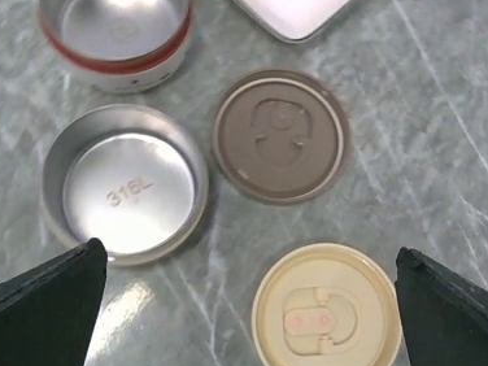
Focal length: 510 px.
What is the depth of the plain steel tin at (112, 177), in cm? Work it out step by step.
Real size ≈ 12.1 cm
Opposite edges: (50, 151), (201, 216)
Apparent size = √((201 − 50)² + (216 − 151)²) = 164 px
Distance from the camera = focal length × real size / apparent size = 510 × 12.1 / 164 = 37.6 cm
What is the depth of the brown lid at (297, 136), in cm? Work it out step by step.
Real size ≈ 11.3 cm
Opposite edges: (214, 136), (348, 136)
Apparent size = 348 − 214 = 134 px
Distance from the camera = focal length × real size / apparent size = 510 × 11.3 / 134 = 43.0 cm
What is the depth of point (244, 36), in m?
0.451
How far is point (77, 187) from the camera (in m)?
0.389
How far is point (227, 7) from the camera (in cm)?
45.6
